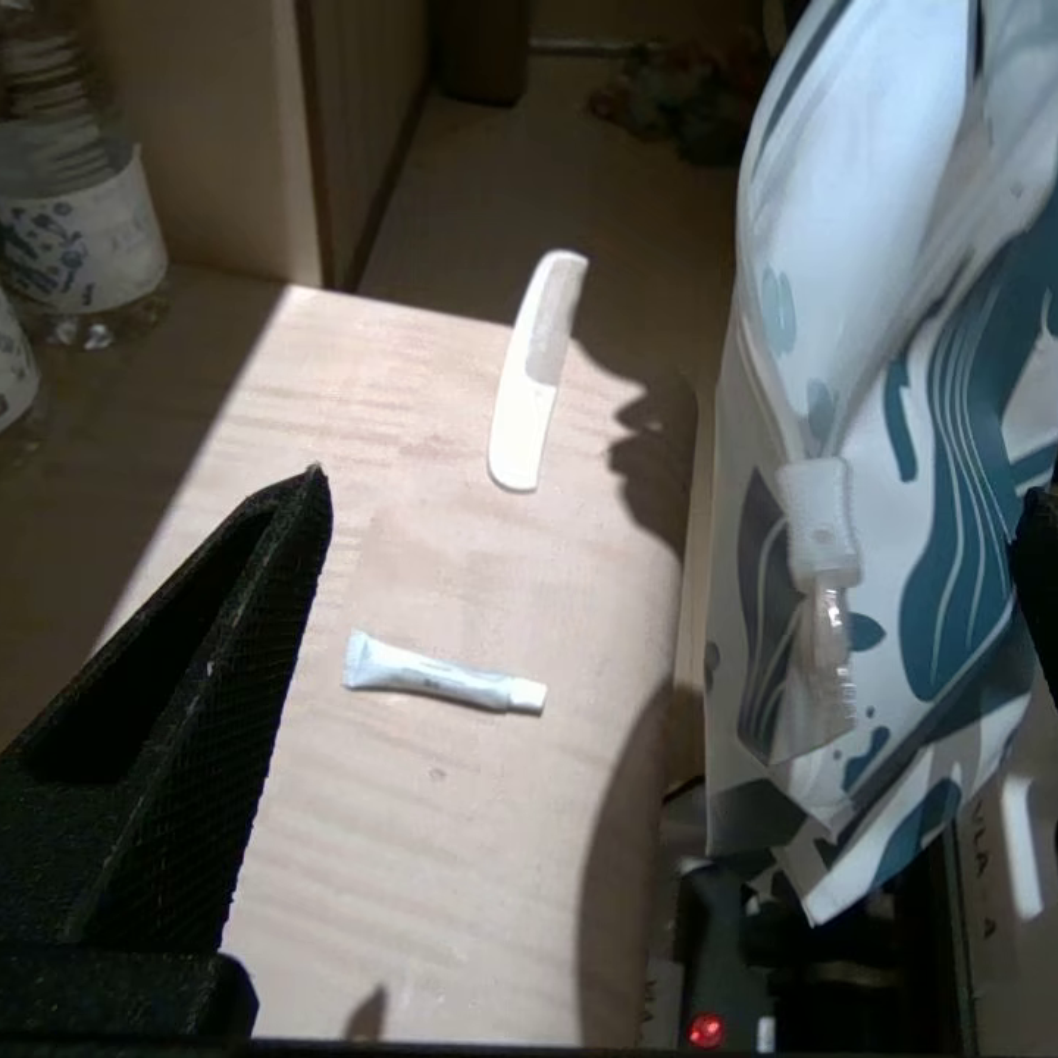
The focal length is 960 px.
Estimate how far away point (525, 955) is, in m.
0.29
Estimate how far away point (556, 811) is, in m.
0.33
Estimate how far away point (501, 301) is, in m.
1.61
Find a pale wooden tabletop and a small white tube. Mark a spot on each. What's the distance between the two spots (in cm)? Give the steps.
Pale wooden tabletop: at (363, 823), depth ≈ 31.1 cm
Small white tube: at (444, 673), depth ≈ 33.7 cm
Gap in the image plane ≈ 5.1 cm
Depth gap = 33.7 - 31.1 = 2.6 cm
Distance = sqrt(gap in the image plane^2 + depth gap^2) = sqrt(5.1^2 + 2.6^2) = 5.7 cm
